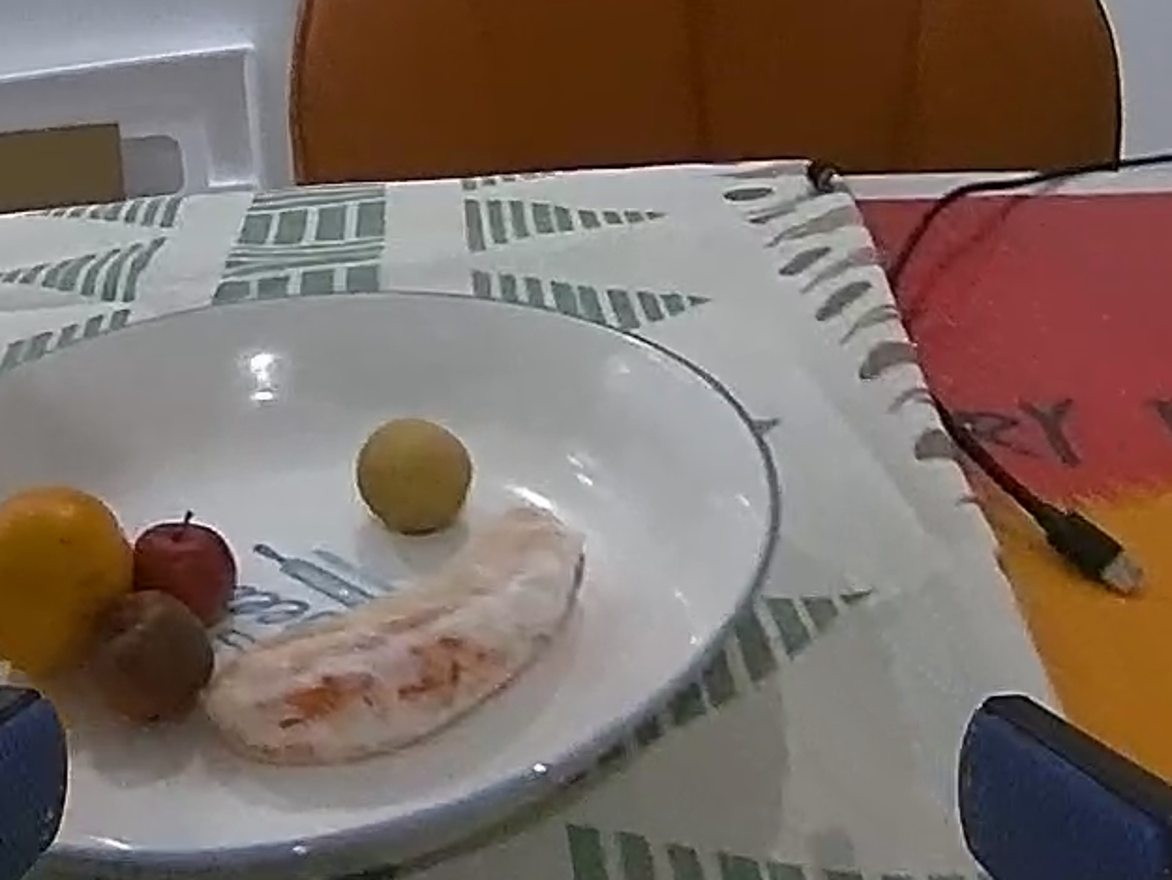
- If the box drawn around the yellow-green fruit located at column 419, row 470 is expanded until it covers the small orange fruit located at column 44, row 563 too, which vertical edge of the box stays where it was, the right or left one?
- right
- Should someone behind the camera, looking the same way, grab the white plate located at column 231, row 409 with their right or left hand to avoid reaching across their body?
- left
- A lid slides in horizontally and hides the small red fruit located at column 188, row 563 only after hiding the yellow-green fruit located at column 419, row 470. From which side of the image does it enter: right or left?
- right
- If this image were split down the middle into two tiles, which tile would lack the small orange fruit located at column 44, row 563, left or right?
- right
